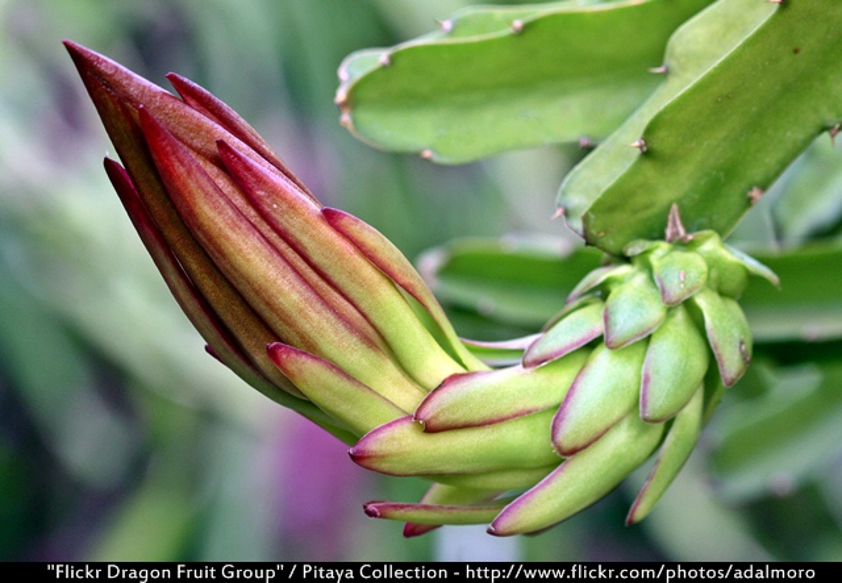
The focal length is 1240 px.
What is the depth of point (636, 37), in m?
0.432
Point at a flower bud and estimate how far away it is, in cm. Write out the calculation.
Position in the image: (588, 394)
Edges: (379, 516), (766, 271)
Apparent size = sqrt((766 - 379)**2 + (516 - 271)**2) = 458 px
Physical size ~ 13.0 cm
Depth = focal length * physical size / apparent size = 1240 * 13.0 / 458 = 35.2 cm
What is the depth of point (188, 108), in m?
0.325
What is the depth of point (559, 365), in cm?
35.6
